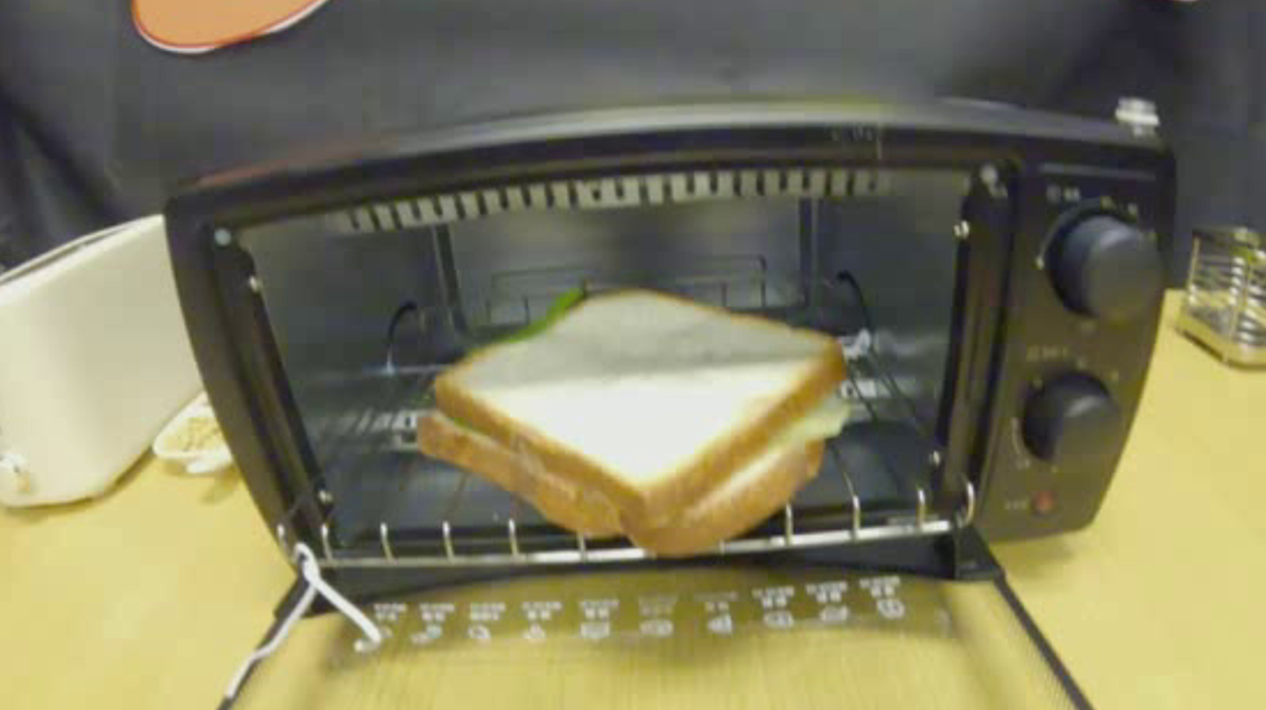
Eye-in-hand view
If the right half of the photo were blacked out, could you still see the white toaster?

Yes

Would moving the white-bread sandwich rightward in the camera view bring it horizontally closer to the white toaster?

No

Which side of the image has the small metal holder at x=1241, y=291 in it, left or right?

Right

